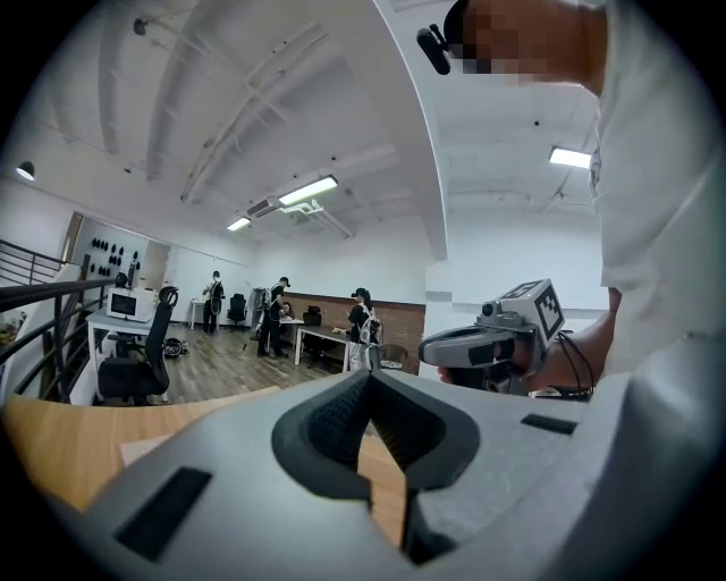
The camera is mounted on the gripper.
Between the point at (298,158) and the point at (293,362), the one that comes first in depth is the point at (298,158).
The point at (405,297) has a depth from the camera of 9.9 ft.
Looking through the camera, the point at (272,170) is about 8.3 ft away.
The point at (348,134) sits 6.0 ft from the camera.
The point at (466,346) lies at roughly 0.5 ft from the camera.
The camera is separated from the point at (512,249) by 7.4 ft.
